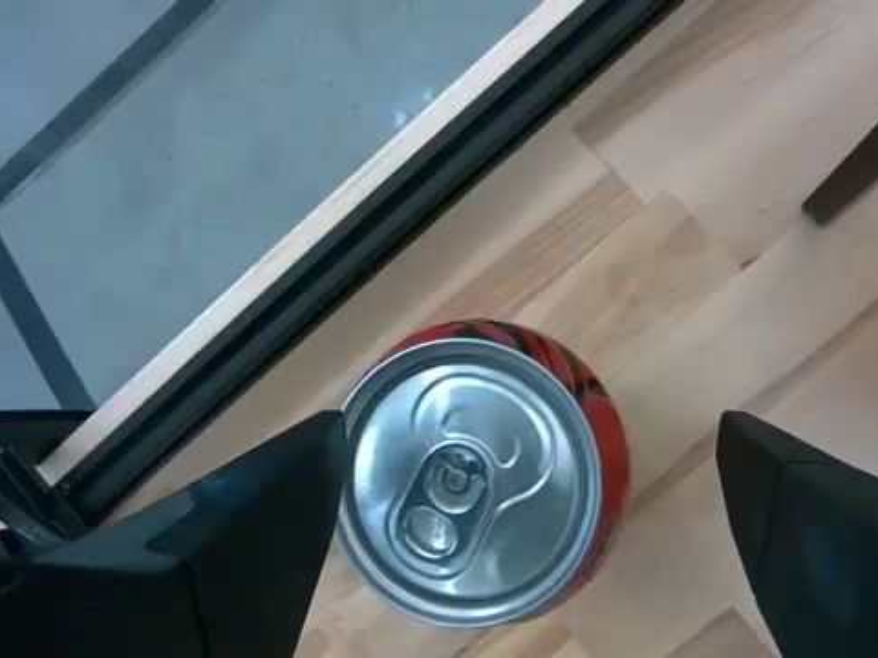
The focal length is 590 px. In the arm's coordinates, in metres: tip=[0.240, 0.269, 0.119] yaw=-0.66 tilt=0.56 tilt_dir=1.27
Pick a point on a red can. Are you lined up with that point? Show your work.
Red can: at (465, 485)
Spot straight below the gripper: (524, 437)
Offset right in the image ~ -0.011 m
Offset up in the image ~ -0.009 m
Image right, in the arm's axes = (cos(yaw), sin(yaw)) = (cos(-0.66), sin(-0.66)) = (0.790, -0.613)
Image up, in the arm's axes = (-sin(yaw), cos(yaw)) = (0.613, 0.790)
Move = offset right * image right + offset up * image up = -0.011 * (0.790, -0.613) + (-0.009) * (0.613, 0.790) = (-0.014, 0.000) m
Target = tip + move = (0.240, 0.269) + (-0.014, 0.000) = (0.226, 0.269) m
Distance to move = sqrt((-0.014)**2 + 0.000**2) = 0.014 m
Lined up (within 0.02 m)? 0.014 < 0.02, so yes
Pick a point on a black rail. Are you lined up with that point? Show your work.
Black rail: at (337, 238)
Spot straight below the gripper: (524, 437)
Offset right in the image ~ -0.090 m
Offset up in the image ~ 0.081 m
Image right, in the arm's axes = (cos(yaw), sin(yaw)) = (cos(-0.66), sin(-0.66)) = (0.790, -0.613)
Image up, in the arm's axes = (-sin(yaw), cos(yaw)) = (0.613, 0.790)
Move = offset right * image right + offset up * image up = -0.090 * (0.790, -0.613) + 0.081 * (0.613, 0.790) = (-0.021, 0.119) m
Target = tip + move = (0.240, 0.269) + (-0.021, 0.119) = (0.219, 0.388) m
Distance to move = sqrt((-0.021)**2 + 0.119**2) = 0.121 m
Lined up (within 0.02 m)? 0.121 >= 0.02, so no
